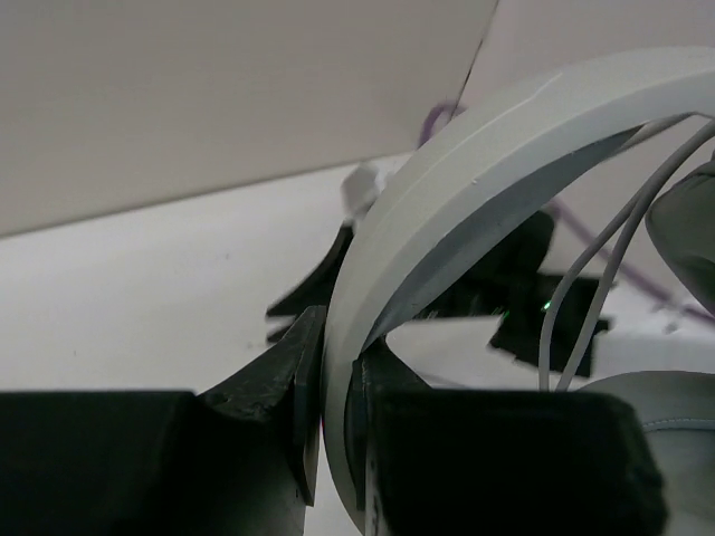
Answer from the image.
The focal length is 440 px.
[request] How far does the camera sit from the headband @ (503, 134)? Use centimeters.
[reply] 9.1 centimeters.
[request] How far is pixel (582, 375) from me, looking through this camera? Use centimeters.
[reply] 34.7 centimeters or so.
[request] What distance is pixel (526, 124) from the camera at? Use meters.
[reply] The depth is 0.088 meters.
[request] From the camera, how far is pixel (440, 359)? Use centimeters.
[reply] Around 67.7 centimeters.
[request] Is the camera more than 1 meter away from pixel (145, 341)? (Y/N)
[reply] N
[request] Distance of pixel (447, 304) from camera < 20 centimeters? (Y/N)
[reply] N
